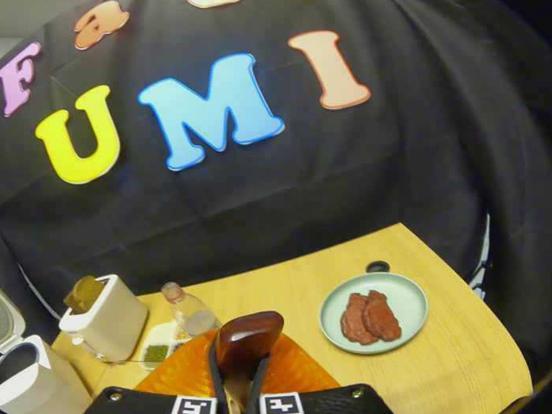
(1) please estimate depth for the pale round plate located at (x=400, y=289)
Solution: 45.1 cm
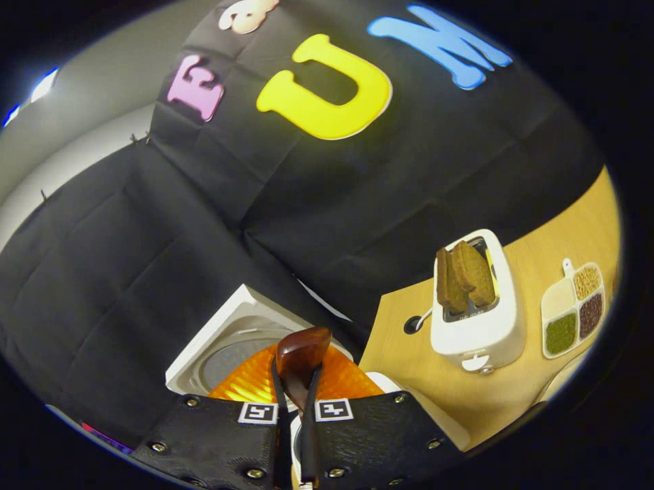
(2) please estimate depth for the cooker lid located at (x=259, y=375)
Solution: 9.0 cm
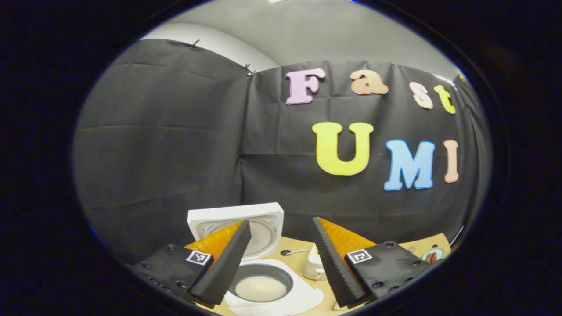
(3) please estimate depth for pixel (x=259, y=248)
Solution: 37.0 cm
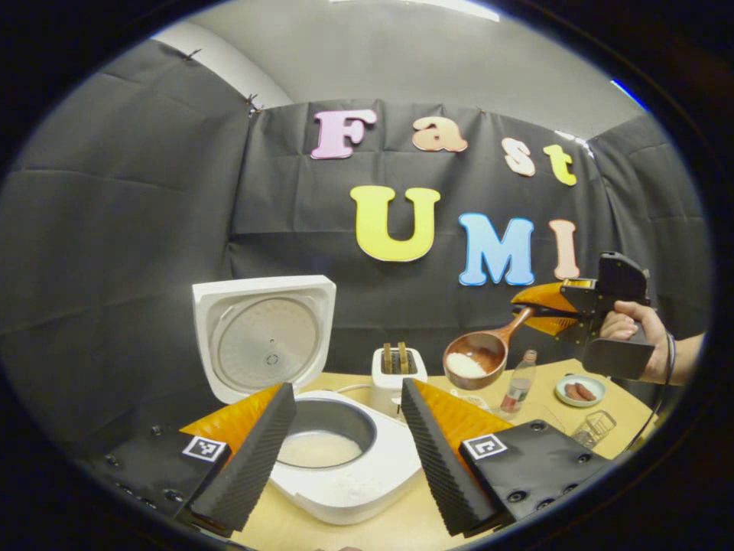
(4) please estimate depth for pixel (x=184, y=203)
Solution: 63.2 cm
